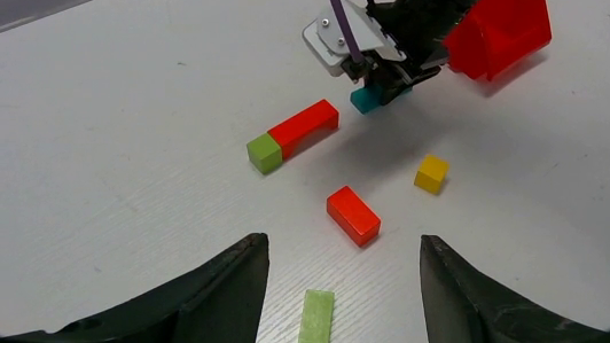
Viewed upside down, would the lime green bar at (x=314, y=335) look higher in the photo than the red bar at (x=319, y=117)?
yes

Suppose a grasp at the current spot misses the lime green cube at (x=264, y=149). Seen from the camera, which side of the empty grasp is the lime green cube at (x=264, y=149) on, right or left?
left

Rotating the picture 90 degrees counterclockwise, which would sit farther right, the lime green bar at (x=314, y=335) or the lime green cube at (x=264, y=149)?
the lime green bar

Would a sideways shift to the camera's right take the gripper toward or away from the lime green cube at (x=264, y=149)?
away from

